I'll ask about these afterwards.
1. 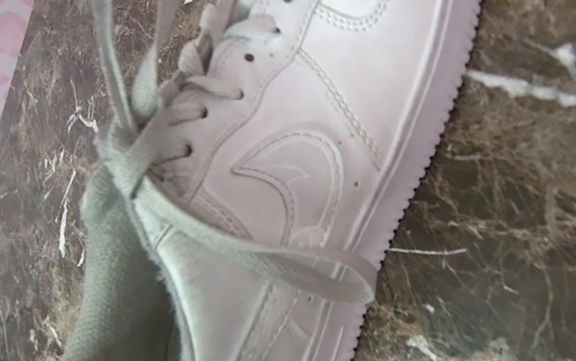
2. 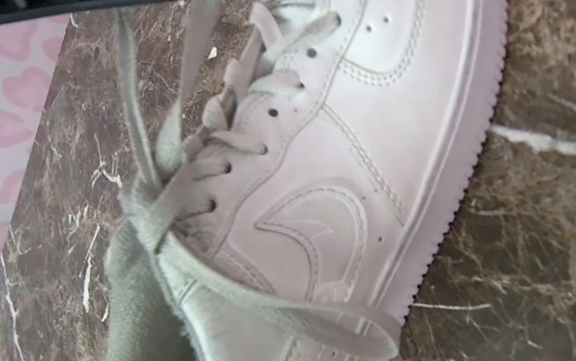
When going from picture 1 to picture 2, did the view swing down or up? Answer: up
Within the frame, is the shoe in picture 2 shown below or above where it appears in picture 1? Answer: below
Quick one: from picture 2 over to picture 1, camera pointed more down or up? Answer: down
